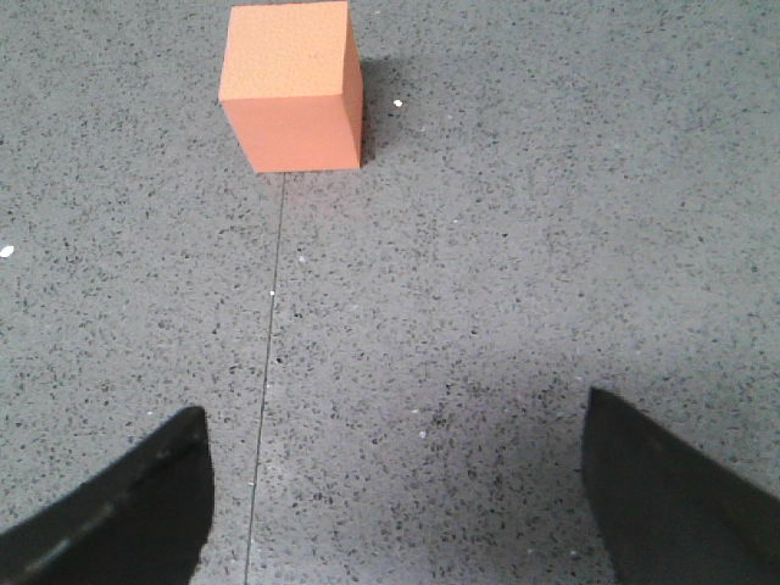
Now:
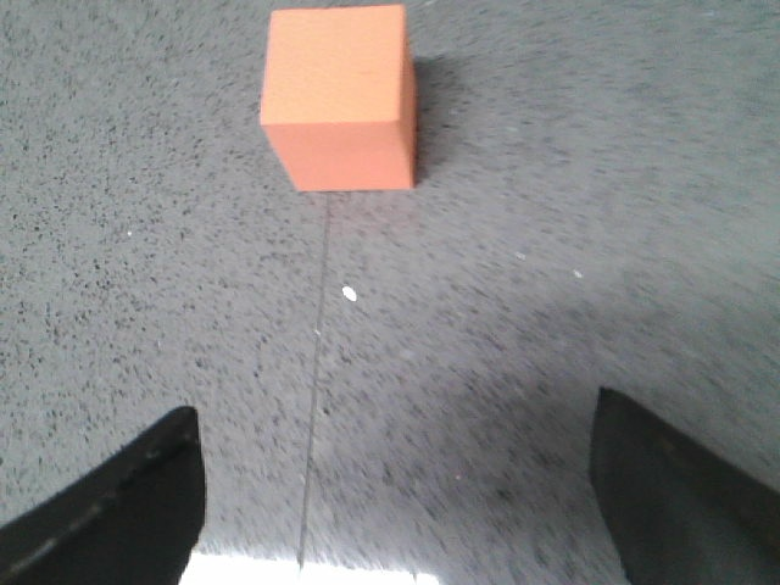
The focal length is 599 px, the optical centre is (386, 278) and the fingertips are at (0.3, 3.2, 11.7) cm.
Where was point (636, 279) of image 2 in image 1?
[557, 237]
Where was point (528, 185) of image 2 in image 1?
[462, 163]
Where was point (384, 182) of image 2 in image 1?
[334, 161]
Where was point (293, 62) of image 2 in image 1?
[249, 49]
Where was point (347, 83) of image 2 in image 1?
[298, 65]
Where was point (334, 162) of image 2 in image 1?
[287, 140]
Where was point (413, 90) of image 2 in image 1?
[360, 82]
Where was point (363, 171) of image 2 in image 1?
[314, 149]
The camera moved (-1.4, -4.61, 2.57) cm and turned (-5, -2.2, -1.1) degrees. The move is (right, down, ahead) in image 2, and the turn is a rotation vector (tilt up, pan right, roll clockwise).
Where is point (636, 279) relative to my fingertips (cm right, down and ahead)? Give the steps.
Same point in image 1: (557, 237)
Lens distortion: small
With the camera's turn undone = (557, 237) rotated by (5, 2.2, 1.1) degrees = (585, 187)
Parallax in y = 187 - 279 = -92 px
Pixels from centre = 187 - 278 = -91 px
Depth = (focal length · move down - pixels from centre · move ahead) / parallax = (599 · (-4.61) - (-91) · 2.57) / (-92) = (-2761.39 - (-233.87)) / (-92) = -2527.52 / (-92) = 27.5 cm
Right of the camera = (x - centre x) · depth / focal length = (636 - 386) · 27.5 / 599 = 11.5 cm
Down from the camera = (y - centre y) · depth / focal length = (279 - 278) · 27.5 / 599 = 0.0 cm
From the fingertips = (right, down, depth) - fingertips = (11.5, 0.0, 27.5) - (0.3, 3.2, 11.7) = (11.2, -3.2, 15.8) cm
Between the fingers? no
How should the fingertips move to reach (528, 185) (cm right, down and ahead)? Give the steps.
Same point in image 1: (462, 163)
Lens distortion: small
With the camera's turn undone = (462, 163) rotated by (5, 2.2, 1.1) degrees = (490, 109)
Parallax in y = 109 - 185 = -76 px
Pixels from centre = 109 - 278 = -169 px
Depth = (focal length · move down - pixels from centre · move ahead) / parallax = (599 · (-4.61) - (-169) · 2.57) / (-76) = (-2761.39 - (-434.33)) / (-76) = -2327.06 / (-76) = 30.6 cm
Right of the camera = (x - centre x) · depth / focal length = (528 - 386) · 30.6 / 599 = 7.3 cm
Down from the camera = (y - centre y) · depth / focal length = (185 - 278) · 30.6 / 599 = -4.8 cm
From the fingertips = (right, down, depth) - fingertips = (7.3, -4.8, 30.6) - (0.3, 3.2, 11.7) = (7.0, -8.0, 18.9) cm
Between the fingers? no
